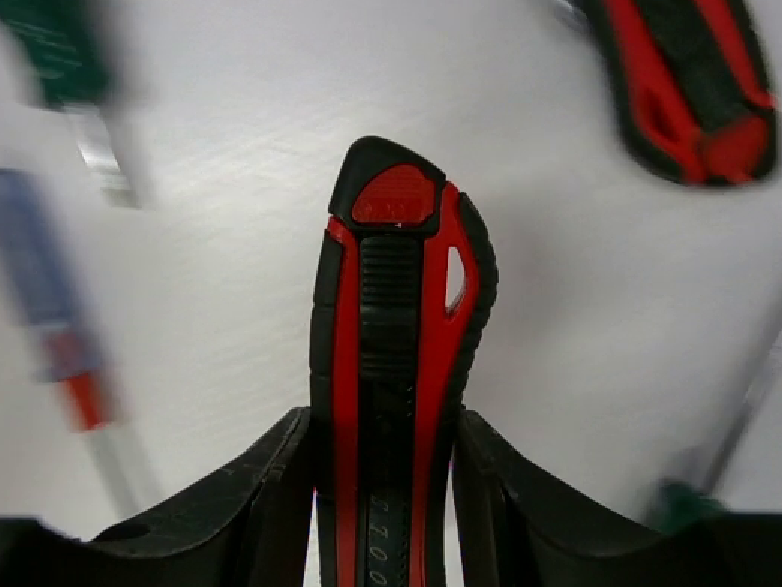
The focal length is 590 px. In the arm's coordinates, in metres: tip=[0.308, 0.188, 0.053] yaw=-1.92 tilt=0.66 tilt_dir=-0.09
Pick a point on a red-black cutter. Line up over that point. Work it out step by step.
Red-black cutter: pixel (391, 433)
Spot straight below the gripper: (417, 365)
Gap right in the image: about 0.009 m (measured parallel to the ground, though from here the point appears left of the landing spot)
Gap up in the image: about 0.008 m (measured parallel to the ground, though from here the point appears below the landing spot)
Image right, in the arm's axes = (cos(yaw), sin(yaw)) = (cos(-1.92), sin(-1.92)) = (-0.342, -0.940)
Image up, in the arm's axes = (-sin(yaw), cos(yaw)) = (0.940, -0.342)
Move = gap right * image right + gap up * image up = 0.009 * (-0.342, -0.940) + 0.008 * (0.940, -0.342) = (0.004, -0.011) m
Goal = tip + move = (0.308, 0.188) + (0.004, -0.011) = (0.312, 0.177) m
Distance to move = sqrt(0.004^2 + (-0.011)^2) = 0.012 m
Lined up to begin with (within 0.02 m)? 0.012 < 0.02, so yes
